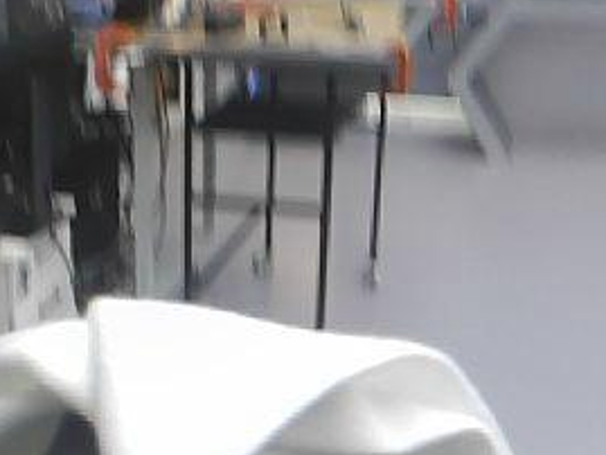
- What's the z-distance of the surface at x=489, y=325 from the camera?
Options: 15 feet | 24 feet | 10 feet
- 10 feet
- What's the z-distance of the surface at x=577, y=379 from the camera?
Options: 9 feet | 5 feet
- 9 feet
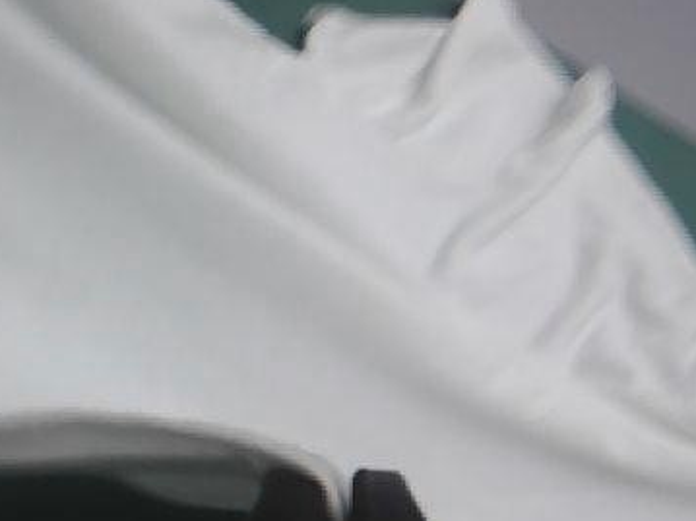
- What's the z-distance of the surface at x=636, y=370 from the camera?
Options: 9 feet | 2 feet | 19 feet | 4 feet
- 2 feet
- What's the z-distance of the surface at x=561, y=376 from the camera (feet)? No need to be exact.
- 2 feet
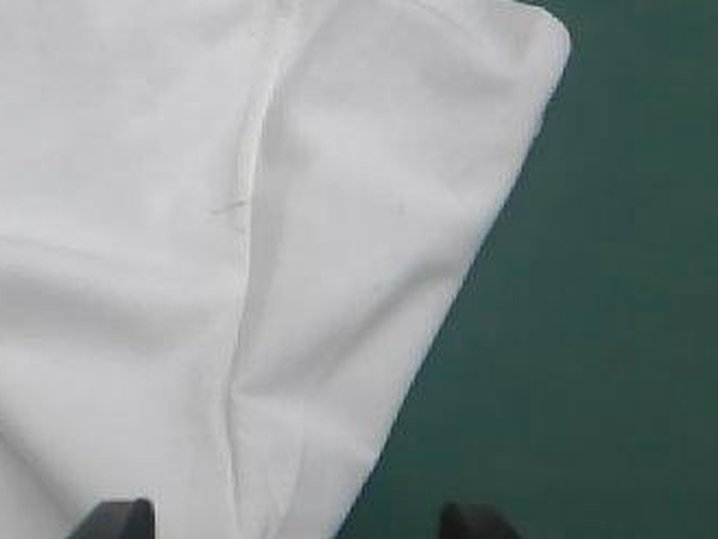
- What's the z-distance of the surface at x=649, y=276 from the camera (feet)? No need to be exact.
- 1 foot
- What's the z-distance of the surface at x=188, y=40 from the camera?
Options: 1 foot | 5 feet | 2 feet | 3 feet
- 1 foot
